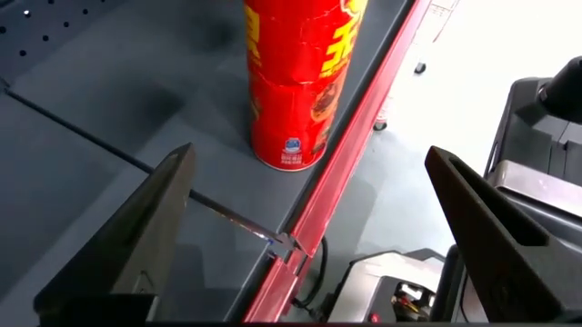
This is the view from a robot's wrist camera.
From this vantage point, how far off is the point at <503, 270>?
Approximately 8.2 centimeters.
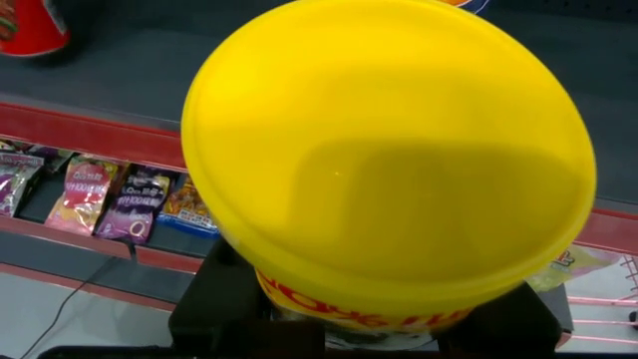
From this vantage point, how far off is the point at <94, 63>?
Approximately 35.7 centimeters.
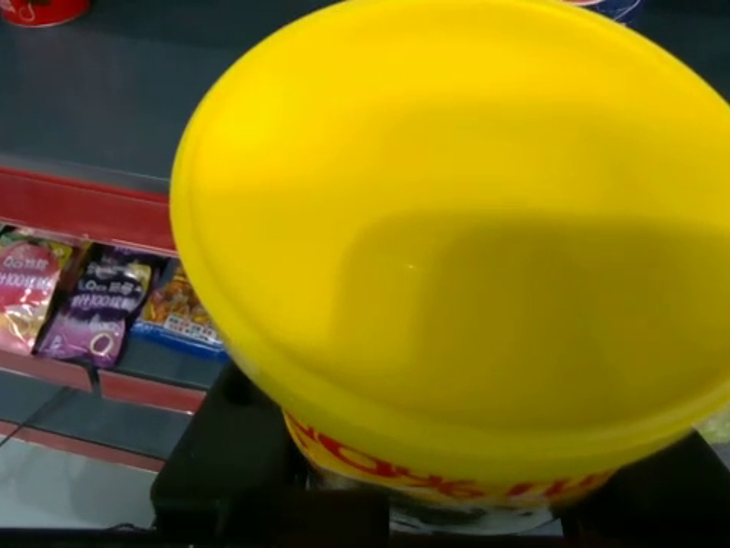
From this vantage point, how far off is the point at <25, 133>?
Approximately 33.4 centimeters.
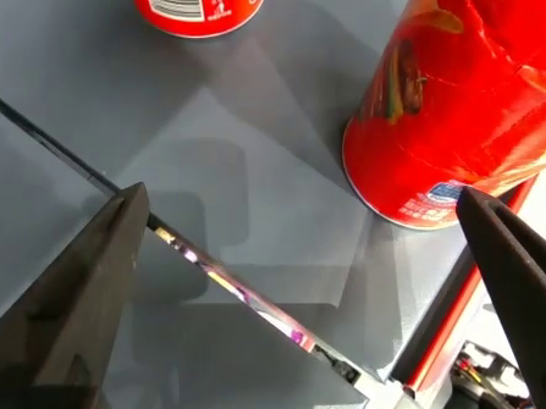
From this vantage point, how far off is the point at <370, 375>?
Approximately 14.4 centimeters.
